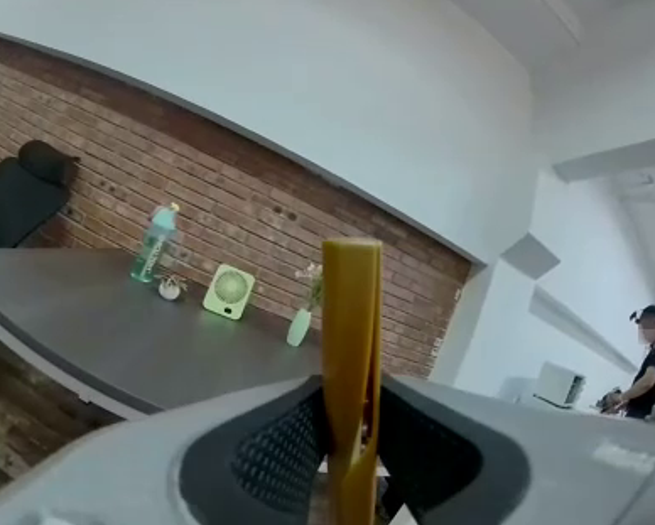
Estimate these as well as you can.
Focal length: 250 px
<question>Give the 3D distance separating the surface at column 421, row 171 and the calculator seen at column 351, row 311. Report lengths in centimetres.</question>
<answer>124.5 centimetres</answer>
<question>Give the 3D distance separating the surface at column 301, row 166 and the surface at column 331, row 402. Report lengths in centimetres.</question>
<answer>117.7 centimetres</answer>
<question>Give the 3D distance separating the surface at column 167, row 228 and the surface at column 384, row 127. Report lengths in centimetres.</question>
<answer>100.3 centimetres</answer>
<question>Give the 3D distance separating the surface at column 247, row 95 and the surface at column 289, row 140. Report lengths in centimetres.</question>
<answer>27.5 centimetres</answer>
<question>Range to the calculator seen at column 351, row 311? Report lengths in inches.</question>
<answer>3.4 inches</answer>
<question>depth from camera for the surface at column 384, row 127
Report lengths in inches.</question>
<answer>43.1 inches</answer>
